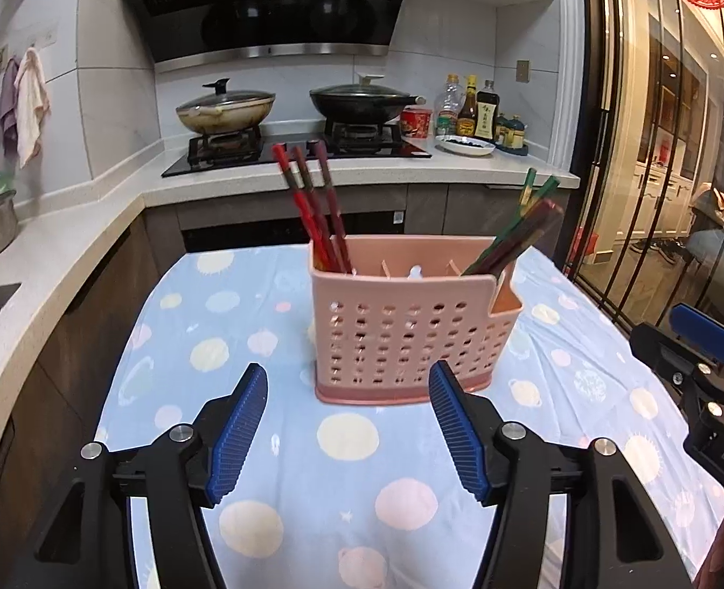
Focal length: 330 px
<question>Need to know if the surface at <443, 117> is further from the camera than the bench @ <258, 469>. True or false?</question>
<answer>true</answer>
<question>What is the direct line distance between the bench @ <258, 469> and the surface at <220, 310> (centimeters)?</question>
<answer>22.7 centimeters</answer>
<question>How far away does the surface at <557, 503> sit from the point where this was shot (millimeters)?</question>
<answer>213 millimeters</answer>
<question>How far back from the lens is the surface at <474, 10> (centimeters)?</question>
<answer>98.9 centimeters</answer>
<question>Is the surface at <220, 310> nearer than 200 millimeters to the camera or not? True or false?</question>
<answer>false</answer>
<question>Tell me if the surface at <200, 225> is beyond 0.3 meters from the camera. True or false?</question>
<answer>true</answer>
